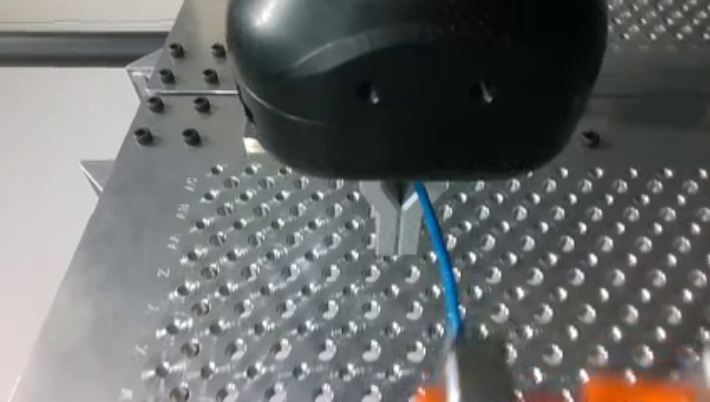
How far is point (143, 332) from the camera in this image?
234 millimetres

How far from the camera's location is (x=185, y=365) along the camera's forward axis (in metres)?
0.22

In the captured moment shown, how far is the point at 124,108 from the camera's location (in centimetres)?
40.2

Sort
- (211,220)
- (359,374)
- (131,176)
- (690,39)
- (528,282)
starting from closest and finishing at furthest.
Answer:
(359,374) < (528,282) < (211,220) < (131,176) < (690,39)

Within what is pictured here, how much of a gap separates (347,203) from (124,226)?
0.392 feet

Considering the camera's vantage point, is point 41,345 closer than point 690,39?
Yes

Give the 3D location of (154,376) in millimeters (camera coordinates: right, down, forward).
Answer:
(-89, 69, 221)

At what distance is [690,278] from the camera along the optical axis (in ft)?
0.82

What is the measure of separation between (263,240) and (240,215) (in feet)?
0.07

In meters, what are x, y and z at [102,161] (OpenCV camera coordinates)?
(-0.164, -0.035, 0.325)

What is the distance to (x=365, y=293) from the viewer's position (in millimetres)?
245

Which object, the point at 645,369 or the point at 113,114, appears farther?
the point at 113,114

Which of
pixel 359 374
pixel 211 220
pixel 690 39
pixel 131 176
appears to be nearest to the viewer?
pixel 359 374

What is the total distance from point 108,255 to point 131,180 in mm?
52

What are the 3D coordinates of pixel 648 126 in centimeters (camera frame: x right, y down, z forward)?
(18.0, -5.7, 32.0)

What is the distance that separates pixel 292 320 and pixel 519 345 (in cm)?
10.4

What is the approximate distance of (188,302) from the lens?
0.24 meters

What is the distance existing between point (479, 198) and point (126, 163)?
0.678 ft

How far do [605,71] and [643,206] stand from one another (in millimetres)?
124

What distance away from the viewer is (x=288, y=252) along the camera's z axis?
261 millimetres

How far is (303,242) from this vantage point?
26.5 centimetres

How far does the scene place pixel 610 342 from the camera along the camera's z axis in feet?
0.75

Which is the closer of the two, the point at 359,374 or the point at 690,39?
the point at 359,374
